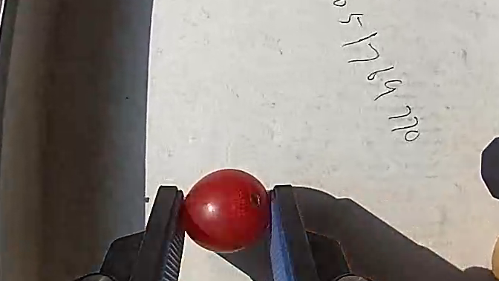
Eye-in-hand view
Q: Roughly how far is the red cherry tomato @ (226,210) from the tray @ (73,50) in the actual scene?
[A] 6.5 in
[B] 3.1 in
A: [B] 3.1 in
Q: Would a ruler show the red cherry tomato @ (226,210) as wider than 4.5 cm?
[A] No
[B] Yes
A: [A] No
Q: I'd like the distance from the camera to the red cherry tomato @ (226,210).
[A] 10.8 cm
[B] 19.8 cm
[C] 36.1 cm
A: [A] 10.8 cm
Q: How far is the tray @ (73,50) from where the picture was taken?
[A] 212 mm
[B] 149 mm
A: [B] 149 mm
